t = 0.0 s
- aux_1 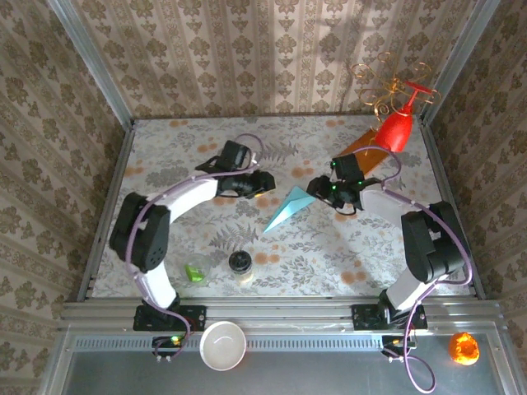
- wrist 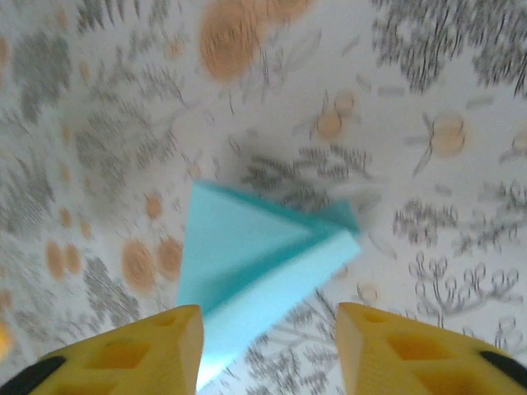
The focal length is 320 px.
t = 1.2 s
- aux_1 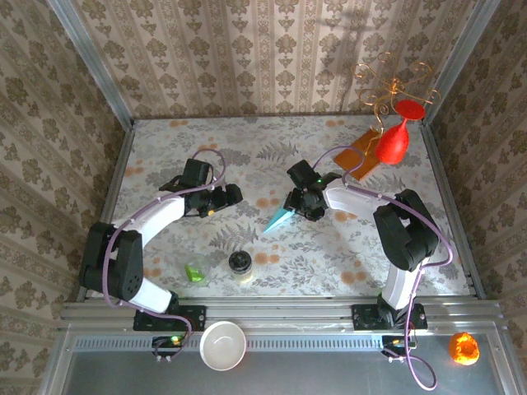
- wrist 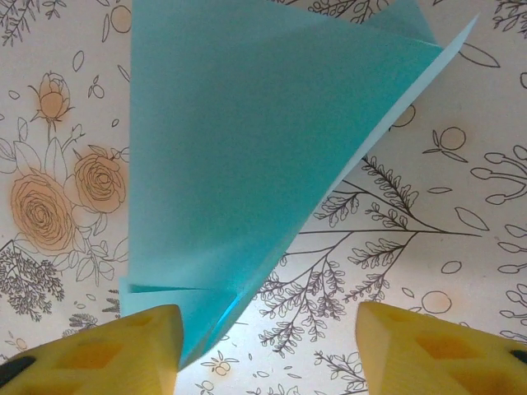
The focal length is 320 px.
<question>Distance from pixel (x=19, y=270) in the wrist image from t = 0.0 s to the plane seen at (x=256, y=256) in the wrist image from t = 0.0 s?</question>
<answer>Roughly 39.0 cm.</answer>
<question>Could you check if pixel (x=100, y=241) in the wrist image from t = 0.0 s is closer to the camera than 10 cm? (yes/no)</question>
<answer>No.</answer>
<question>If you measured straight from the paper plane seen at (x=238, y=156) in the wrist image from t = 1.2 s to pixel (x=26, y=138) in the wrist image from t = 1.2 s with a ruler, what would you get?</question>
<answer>Roughly 10.4 cm.</answer>
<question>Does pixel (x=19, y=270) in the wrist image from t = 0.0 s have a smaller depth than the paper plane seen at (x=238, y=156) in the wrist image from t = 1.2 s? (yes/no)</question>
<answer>No.</answer>
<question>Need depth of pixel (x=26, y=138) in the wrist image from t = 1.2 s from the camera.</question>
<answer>Roughly 14.3 cm.</answer>
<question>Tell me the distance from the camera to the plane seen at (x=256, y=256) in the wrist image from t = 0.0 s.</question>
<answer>Roughly 14.3 cm.</answer>
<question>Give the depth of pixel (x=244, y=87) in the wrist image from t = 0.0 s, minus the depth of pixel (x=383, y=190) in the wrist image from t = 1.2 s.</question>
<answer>6.4 cm.</answer>
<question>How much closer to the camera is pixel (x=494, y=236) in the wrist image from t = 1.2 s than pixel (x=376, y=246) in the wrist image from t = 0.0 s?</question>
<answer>3.9 cm.</answer>
